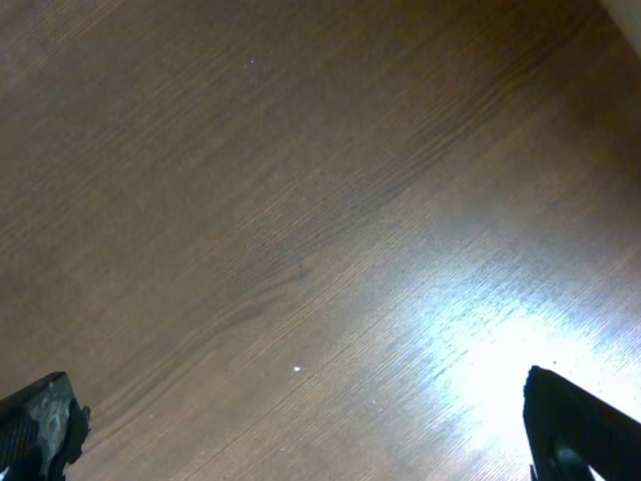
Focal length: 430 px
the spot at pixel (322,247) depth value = 15.1 inches
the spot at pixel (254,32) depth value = 14.5 inches
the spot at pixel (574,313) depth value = 17.0 inches
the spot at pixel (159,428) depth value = 14.2 inches
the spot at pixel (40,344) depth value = 13.4 inches
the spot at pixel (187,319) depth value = 14.3 inches
